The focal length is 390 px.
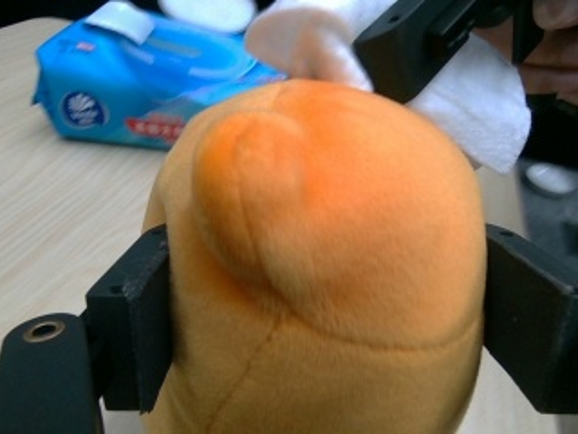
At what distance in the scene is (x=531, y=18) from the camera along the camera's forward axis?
136 mm

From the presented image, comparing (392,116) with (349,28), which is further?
(349,28)

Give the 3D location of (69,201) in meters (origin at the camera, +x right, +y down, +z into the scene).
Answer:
(-0.147, -0.010, 0.261)

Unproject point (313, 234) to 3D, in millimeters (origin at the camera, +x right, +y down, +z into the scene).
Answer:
(4, 3, 65)

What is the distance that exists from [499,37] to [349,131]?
0.367ft

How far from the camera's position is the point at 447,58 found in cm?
11.0

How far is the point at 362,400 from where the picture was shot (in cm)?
6.8

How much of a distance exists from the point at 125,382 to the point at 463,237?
6.6cm

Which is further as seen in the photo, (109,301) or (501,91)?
(501,91)

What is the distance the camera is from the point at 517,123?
0.126 metres

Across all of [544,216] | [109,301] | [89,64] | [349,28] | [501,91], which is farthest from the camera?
[544,216]

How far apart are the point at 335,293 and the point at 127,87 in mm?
265

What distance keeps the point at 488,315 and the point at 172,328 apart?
67 mm

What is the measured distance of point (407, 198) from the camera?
68 millimetres

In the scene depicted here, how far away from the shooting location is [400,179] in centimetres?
6.8

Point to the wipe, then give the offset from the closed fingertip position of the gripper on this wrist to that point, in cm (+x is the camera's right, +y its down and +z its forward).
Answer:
(470, 100), offset (4.7, -4.4, 0.9)

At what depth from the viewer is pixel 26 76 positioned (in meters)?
0.388

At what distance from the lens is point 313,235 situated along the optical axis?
0.213 feet
